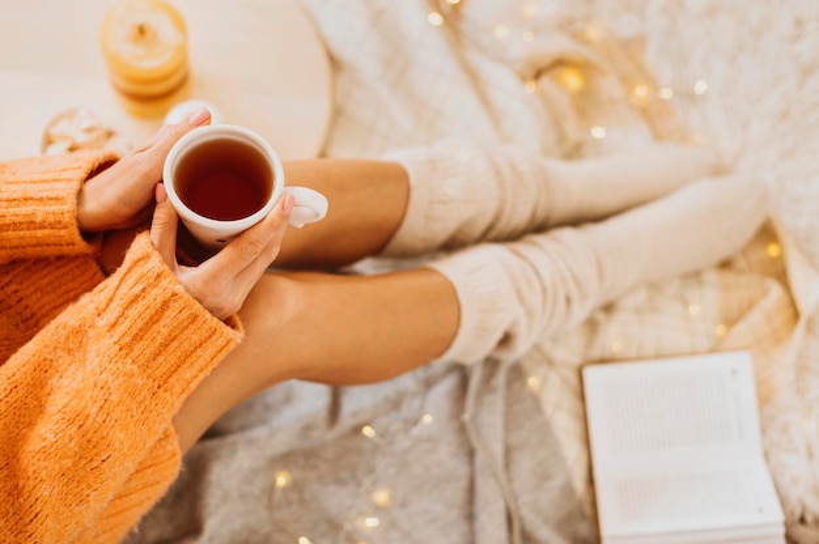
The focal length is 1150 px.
camera range to point (692, 124) (m): 1.333
nearest to cam (the ruched leg warmer sock seen at (593, 266)|the white ceramic mug seen at (207, 154)): white ceramic mug
point (526, 415) range from camera (m): 1.202
depth reading for point (619, 462) (m): 1.191
depth to point (509, 168) (m): 1.157
